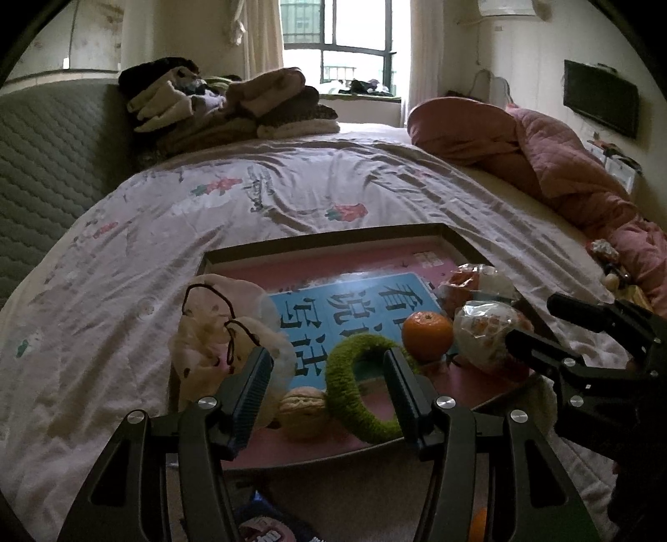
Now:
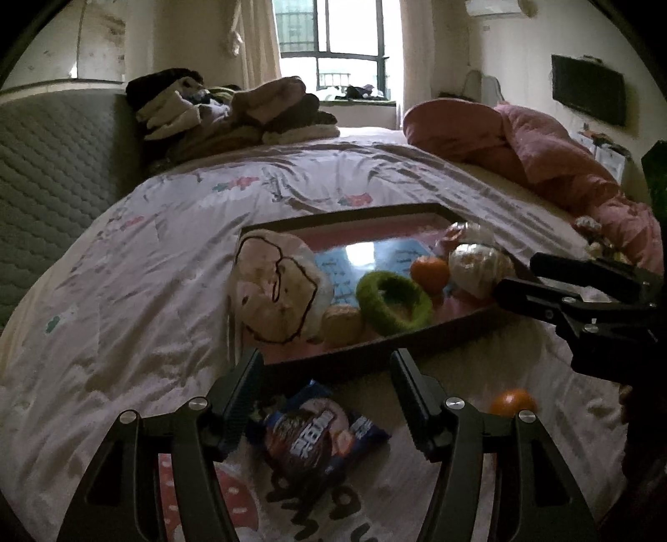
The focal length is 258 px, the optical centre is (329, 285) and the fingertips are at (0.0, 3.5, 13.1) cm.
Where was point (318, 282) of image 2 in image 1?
[275, 356]
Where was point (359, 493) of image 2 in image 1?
out of view
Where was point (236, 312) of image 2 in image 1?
[180, 379]
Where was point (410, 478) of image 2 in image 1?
out of view
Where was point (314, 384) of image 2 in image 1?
[260, 500]
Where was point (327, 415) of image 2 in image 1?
[273, 534]
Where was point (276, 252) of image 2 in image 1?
[226, 307]
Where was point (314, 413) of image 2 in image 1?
[259, 531]
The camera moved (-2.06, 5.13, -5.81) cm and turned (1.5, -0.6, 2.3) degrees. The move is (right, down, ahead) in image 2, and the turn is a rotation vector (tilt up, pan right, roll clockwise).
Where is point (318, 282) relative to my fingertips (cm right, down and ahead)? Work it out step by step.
In image 1: (275, 356)
Lens distortion: small
Corrected for the turn = (275, 356) rotated by (-1.5, 0.6, -2.3) degrees = (280, 365)
Shift in y = 365 - 282 = 83 px
Pixels from centre = 365 - 285 = 80 px
Depth = (focal length × move down - pixels from centre × move ahead) / shift = (258 × 5.13 - 80 × (-5.81)) / 83 = (1323.54 - (-464.8)) / 83 = 1788.34 / 83 = 21.5 cm
Right of the camera = (x - centre x) × depth / focal length = (318 - 329) × 21.5 / 258 = -0.9 cm
Down from the camera = (y - centre y) × depth / focal length = (282 - 285) × 21.5 / 258 = -0.2 cm
From the fingertips = (right, down, depth) - fingertips = (-0.9, -0.2, 21.5) - (0.0, 3.5, 13.1) = (-0.9, -3.7, 8.4) cm
Is that point where the fingertips would close? no
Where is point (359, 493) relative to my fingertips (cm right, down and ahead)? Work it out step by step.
In image 1: out of view, so can't triangulate
Depth by eye ≈ 11.4 cm
Right of the camera ≈ 1.8 cm
Down from the camera ≈ 12.1 cm
From the fingertips = (right, down, depth) - fingertips = (1.8, 12.1, 11.4) - (0.0, 3.5, 13.1) = (1.8, 8.6, -1.7) cm
Is that point where the fingertips would close? no
